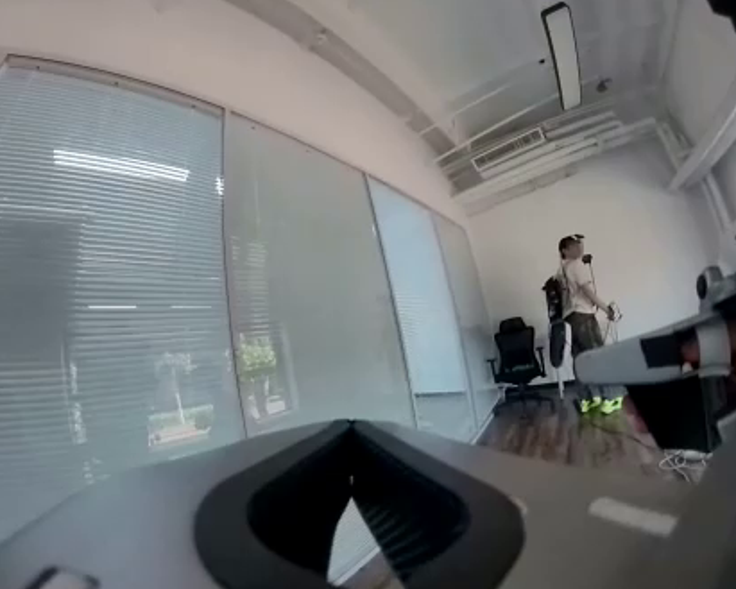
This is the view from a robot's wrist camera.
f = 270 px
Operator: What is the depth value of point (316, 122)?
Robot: 1.29 m
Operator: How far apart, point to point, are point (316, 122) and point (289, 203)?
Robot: 0.63 m
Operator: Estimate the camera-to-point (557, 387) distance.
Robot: 2.27 m
